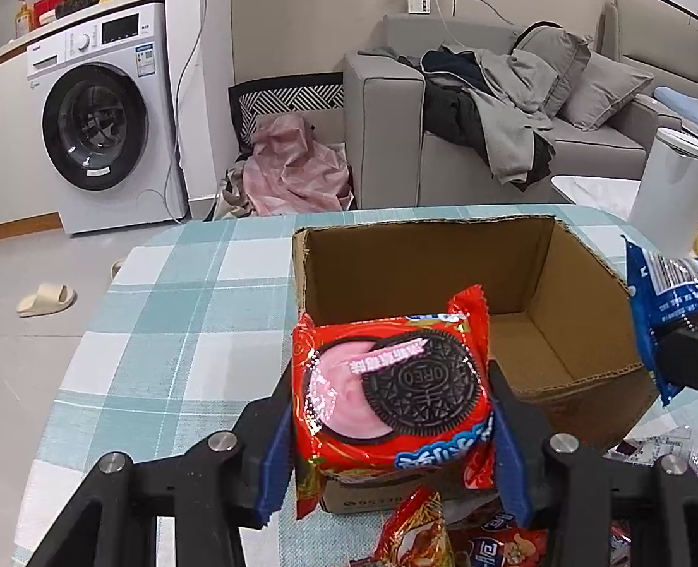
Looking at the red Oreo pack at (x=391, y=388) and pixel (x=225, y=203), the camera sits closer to the red Oreo pack at (x=391, y=388).
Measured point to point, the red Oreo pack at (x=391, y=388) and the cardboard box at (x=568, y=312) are 0.9 feet apart.
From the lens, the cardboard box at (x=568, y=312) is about 1.0 feet away.
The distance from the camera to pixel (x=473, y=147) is 4.9 feet.
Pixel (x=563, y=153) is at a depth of 5.0 feet.
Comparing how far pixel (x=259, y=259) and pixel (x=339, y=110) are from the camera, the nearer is pixel (x=259, y=259).
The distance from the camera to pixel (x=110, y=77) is 4.1 feet.
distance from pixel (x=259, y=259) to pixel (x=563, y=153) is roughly 5.3 feet
